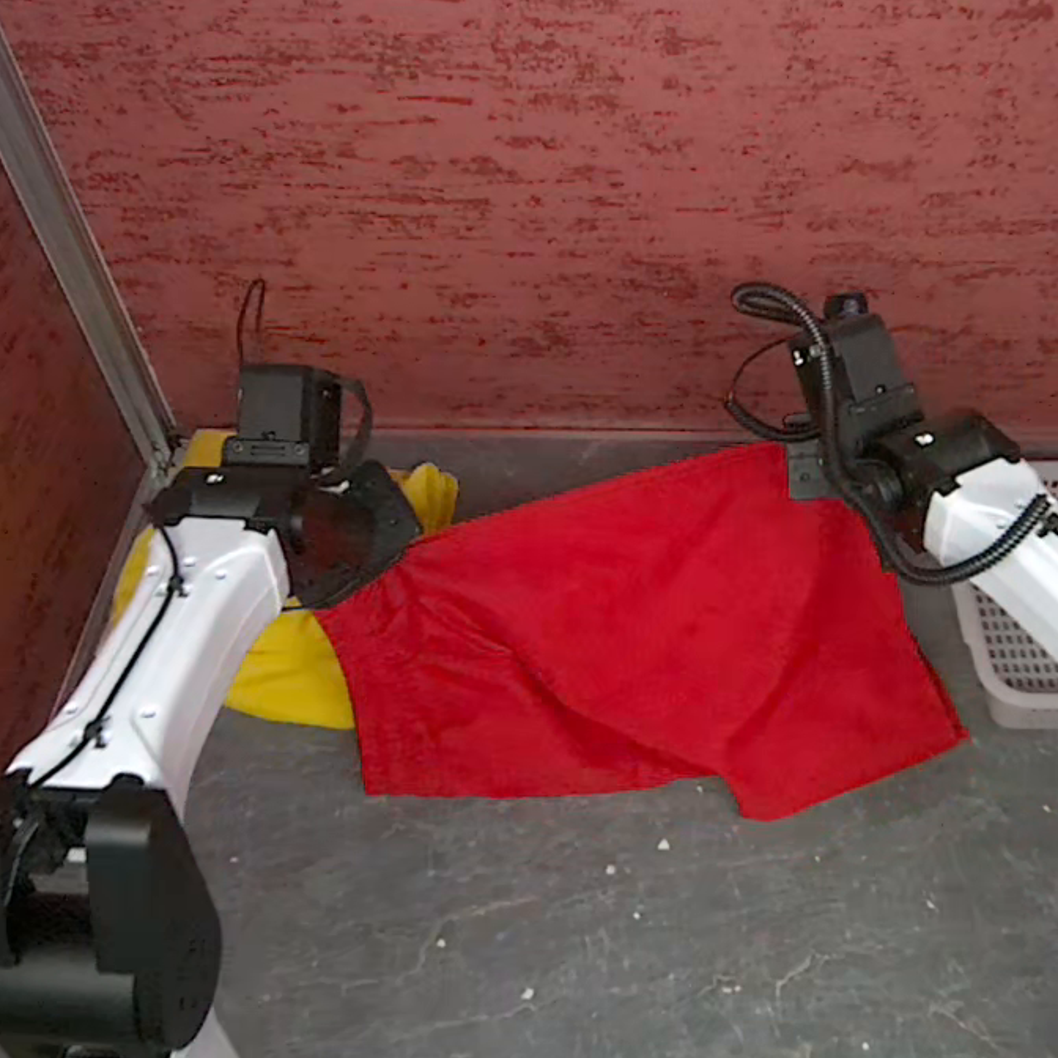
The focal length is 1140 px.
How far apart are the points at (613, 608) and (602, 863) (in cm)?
20.8
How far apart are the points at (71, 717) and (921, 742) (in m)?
0.700
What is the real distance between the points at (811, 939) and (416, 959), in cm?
30.8
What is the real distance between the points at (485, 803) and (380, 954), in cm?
14.3
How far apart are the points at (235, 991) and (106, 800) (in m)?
0.471
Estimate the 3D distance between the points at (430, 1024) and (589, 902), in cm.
14.8
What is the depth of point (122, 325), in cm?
114.8
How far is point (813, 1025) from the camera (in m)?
0.851
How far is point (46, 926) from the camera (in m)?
0.481
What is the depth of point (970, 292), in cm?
112.1
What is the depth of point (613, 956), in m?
0.887
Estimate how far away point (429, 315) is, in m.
1.157
